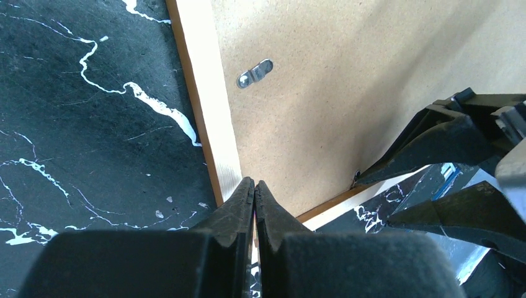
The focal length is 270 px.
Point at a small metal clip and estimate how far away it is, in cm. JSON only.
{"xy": [252, 76], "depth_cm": 14.5}
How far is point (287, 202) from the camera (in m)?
0.203
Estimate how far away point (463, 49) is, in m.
0.234
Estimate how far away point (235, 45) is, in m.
0.134
